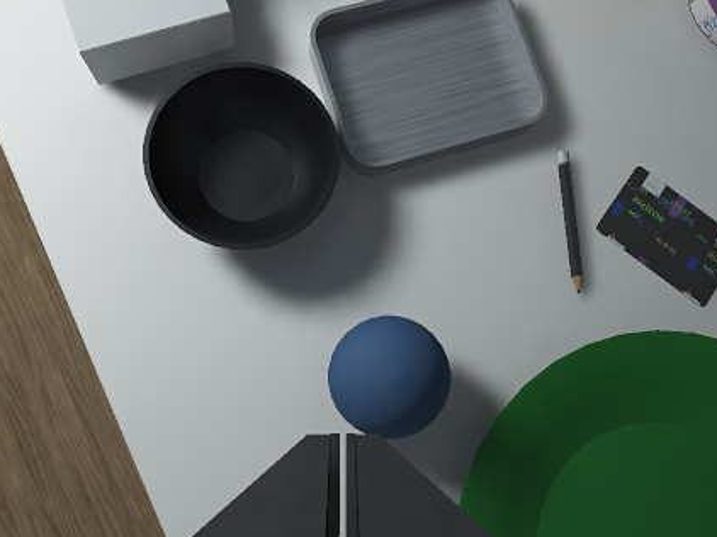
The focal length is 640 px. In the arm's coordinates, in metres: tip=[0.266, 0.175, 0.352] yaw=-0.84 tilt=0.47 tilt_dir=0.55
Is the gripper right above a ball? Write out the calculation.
Ball: pixel (389, 376)
Going straight down, the gripper lands at: (300, 408)
Offset right in the image ≈ 0.042 m
Offset up in the image ≈ 0.019 m
Image right, in the arm's axes = (cos(yaw), sin(yaw)) = (cos(-0.84), sin(-0.84)) = (0.667, -0.745)
Image up, in the arm's axes = (-sin(yaw), cos(yaw)) = (0.745, 0.667)
Move = offset right × image right + offset up × image up = 0.042 × (0.667, -0.745) + 0.019 × (0.745, 0.667) = (0.042, -0.019) m
New position = tip + move = (0.266, 0.175) + (0.042, -0.019) = (0.308, 0.156) m
Length of the move = √(0.042² + (-0.019)²) = 0.046 m
Lined up (within 0.02 m)? 0.046 ≥ 0.02, so no
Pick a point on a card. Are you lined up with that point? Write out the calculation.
Card: pixel (670, 237)
Going straight down, the gripper lands at: (300, 408)
Offset right in the image ≈ 0.236 m
Offset up in the image ≈ 0.109 m
Image right, in the arm's axes = (cos(yaw), sin(yaw)) = (cos(-0.84), sin(-0.84)) = (0.667, -0.745)
Image up, in the arm's axes = (-sin(yaw), cos(yaw)) = (0.745, 0.667)
Move = offset right × image right + offset up × image up = 0.236 × (0.667, -0.745) + 0.109 × (0.745, 0.667) = (0.239, -0.103) m
New position = tip + move = (0.266, 0.175) + (0.239, -0.103) = (0.505, 0.072) m
Length of the move = √(0.239² + (-0.103)²) = 0.260 m
Lined up (within 0.02 m)? 0.260 ≥ 0.02, so no
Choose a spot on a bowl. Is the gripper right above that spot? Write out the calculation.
Bowl: pixel (242, 155)
Going straight down, the gripper lands at: (300, 408)
Offset right in the image ≈ -0.037 m
Offset up in the image ≈ 0.152 m
Image right, in the arm's axes = (cos(yaw), sin(yaw)) = (cos(-0.84), sin(-0.84)) = (0.667, -0.745)
Image up, in the arm's axes = (-sin(yaw), cos(yaw)) = (0.745, 0.667)
Move = offset right × image right + offset up × image up = -0.037 × (0.667, -0.745) + 0.152 × (0.745, 0.667) = (0.089, 0.129) m
New position = tip + move = (0.266, 0.175) + (0.089, 0.129) = (0.355, 0.304) m
Length of the move = √(0.089² + 0.129²) = 0.157 m
Lined up (within 0.02 m)? 0.157 ≥ 0.02, so no
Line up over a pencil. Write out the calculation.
Pencil: pixel (570, 218)
Going straight down, the gripper lands at: (300, 408)
Offset right in the image ≈ 0.166 m
Offset up in the image ≈ 0.117 m
Image right, in the arm's axes = (cos(yaw), sin(yaw)) = (cos(-0.84), sin(-0.84)) = (0.667, -0.745)
Image up, in the arm's axes = (-sin(yaw), cos(yaw)) = (0.745, 0.667)
Move = offset right × image right + offset up × image up = 0.166 × (0.667, -0.745) + 0.117 × (0.745, 0.667) = (0.198, -0.046) m
New position = tip + move = (0.266, 0.175) + (0.198, -0.046) = (0.464, 0.129) m
Length of the move = √(0.198² + (-0.046)²) = 0.203 m
Already lined up (within 0.02 m)? 0.203 ≥ 0.02, so no
